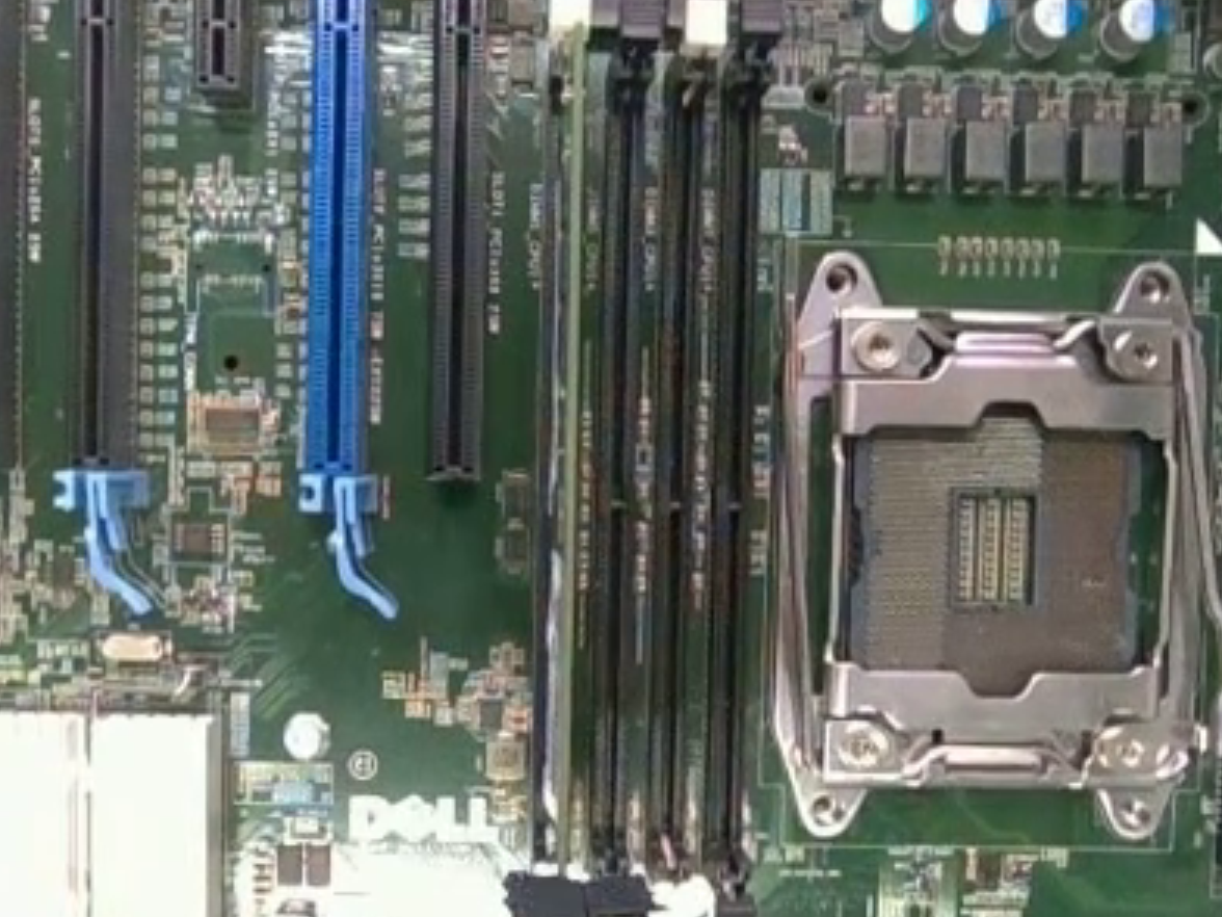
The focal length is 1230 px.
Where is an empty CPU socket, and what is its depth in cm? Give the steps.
Location: (1002, 534)
Edges: (1002, 786), (1007, 312)
Span in pixels = √((1007 - 1002)² + (786 - 312)²) = 474 px
Real span ≈ 8.3 cm
Distance = focal length × real span / span in pixels = 1230 × 8.3 / 474 = 21.5 cm
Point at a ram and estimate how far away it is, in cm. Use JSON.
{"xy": [568, 394], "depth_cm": 21.5}
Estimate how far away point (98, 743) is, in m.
0.21
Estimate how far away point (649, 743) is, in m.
0.22
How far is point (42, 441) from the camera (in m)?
0.22
